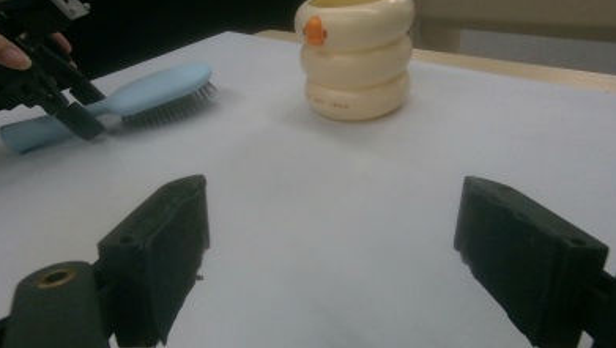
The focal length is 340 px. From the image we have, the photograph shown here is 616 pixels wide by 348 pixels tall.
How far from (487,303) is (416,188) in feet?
0.293

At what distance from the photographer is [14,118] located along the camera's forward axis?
42.6 centimetres

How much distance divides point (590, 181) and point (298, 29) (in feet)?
0.793

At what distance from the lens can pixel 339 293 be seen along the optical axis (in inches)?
7.15

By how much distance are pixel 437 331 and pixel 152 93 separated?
0.321 meters

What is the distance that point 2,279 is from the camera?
0.216 meters

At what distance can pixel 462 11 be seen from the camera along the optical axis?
1.577 metres

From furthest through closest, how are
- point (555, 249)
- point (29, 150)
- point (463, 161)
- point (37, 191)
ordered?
point (29, 150) > point (37, 191) > point (463, 161) > point (555, 249)

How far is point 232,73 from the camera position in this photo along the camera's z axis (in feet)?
1.525

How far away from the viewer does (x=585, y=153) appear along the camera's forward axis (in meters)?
0.247

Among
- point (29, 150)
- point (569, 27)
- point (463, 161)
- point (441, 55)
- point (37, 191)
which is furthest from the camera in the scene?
point (569, 27)

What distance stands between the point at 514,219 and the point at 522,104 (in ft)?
0.940

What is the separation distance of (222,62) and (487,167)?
15.67 inches

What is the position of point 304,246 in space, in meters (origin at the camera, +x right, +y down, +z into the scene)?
(-0.002, 0.044, 0.210)

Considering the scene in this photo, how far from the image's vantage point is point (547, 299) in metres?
0.069

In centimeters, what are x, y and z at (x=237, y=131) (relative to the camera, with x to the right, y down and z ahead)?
(-6.9, -4.2, 33.4)

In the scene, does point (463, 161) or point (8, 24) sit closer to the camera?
point (463, 161)

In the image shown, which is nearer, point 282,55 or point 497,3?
point 282,55

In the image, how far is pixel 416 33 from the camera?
178.2 centimetres

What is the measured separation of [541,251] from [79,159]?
0.372 m

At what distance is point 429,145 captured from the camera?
0.910 feet

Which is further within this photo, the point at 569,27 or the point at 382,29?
the point at 569,27

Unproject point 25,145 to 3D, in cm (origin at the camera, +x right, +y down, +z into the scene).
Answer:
(-29.3, -2.9, 34.7)
